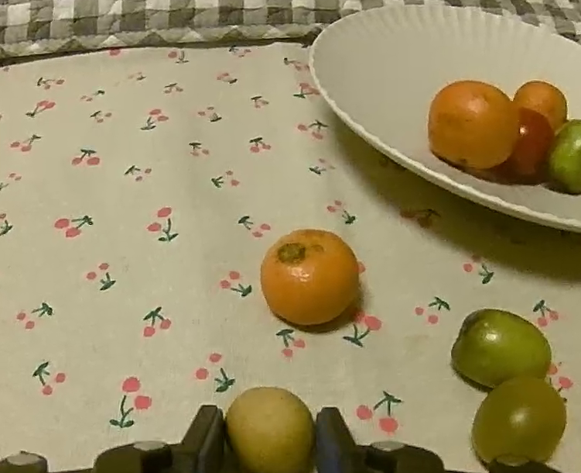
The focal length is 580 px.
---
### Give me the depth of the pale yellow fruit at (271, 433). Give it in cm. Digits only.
14.6

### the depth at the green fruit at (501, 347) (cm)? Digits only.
18.1

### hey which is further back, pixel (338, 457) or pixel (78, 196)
pixel (78, 196)

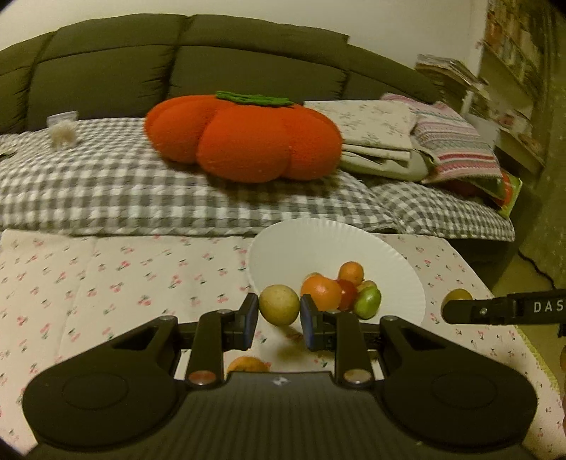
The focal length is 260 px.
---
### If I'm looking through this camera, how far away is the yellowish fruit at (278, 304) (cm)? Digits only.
15.2

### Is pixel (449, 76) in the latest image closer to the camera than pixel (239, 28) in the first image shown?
No

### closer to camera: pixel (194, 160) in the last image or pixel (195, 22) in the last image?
pixel (194, 160) in the last image

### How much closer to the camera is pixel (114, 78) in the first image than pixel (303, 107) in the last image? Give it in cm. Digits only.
14.7

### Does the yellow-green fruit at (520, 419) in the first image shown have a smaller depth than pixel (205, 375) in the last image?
No

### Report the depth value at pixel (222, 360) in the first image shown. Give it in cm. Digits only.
19.2

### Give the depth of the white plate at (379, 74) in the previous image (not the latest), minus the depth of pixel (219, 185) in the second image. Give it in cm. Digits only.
-7.4

